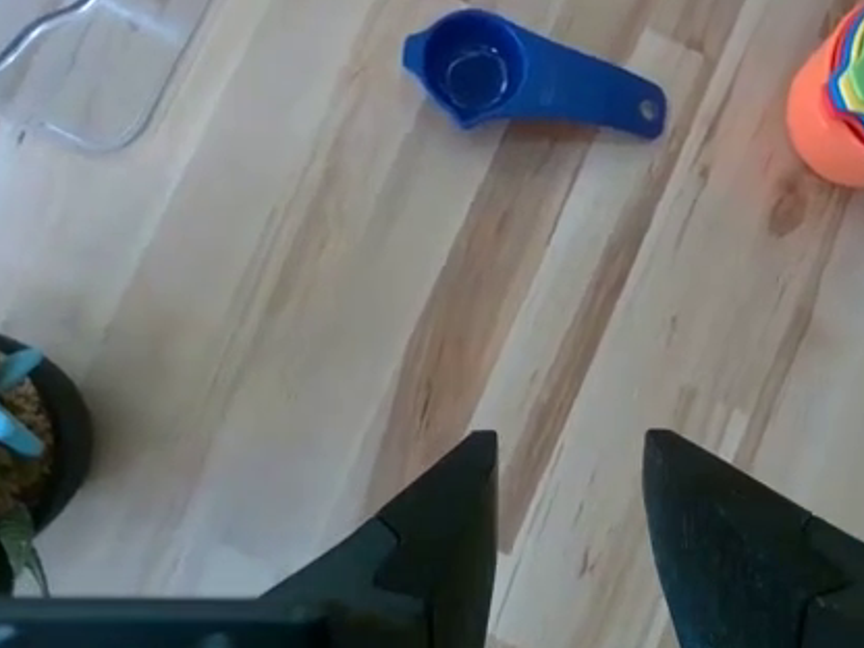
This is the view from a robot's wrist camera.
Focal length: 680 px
Query: Measure how far the small blue-purple scoop cup is from the gripper's fingertips. Use mm. Answer in JSON.
Result: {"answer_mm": 262}
Query: After going 310 mm forward, am I still short of the dark pot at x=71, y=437? Answer in JSON.
Result: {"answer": false}
Query: Could you tell me how far to the left or right the dark pot is from the fingers? Use mm. Answer in JSON. Use signs: + is left.
Result: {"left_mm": 195}
